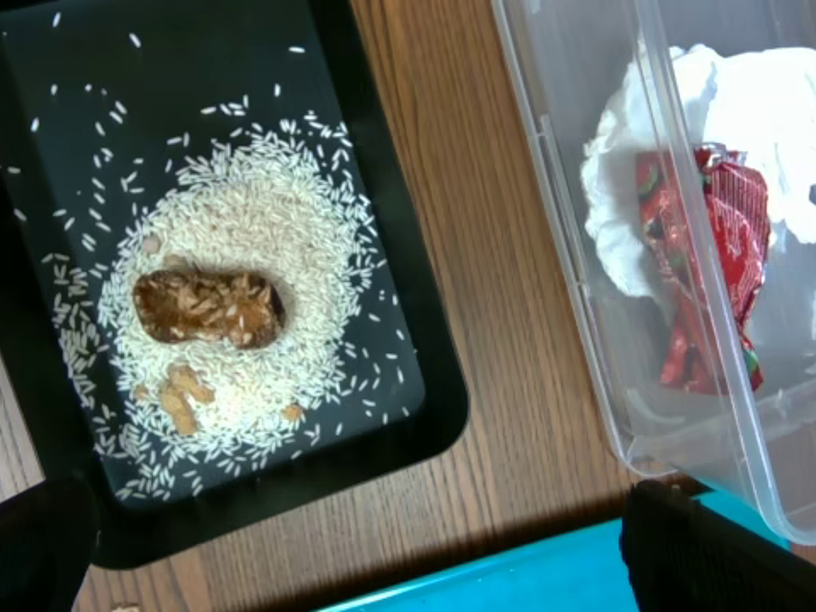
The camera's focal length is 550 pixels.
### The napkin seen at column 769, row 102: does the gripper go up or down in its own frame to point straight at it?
up

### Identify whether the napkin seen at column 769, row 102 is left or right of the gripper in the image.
right

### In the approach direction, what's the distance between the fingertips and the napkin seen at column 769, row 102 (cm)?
24.4 centimetres

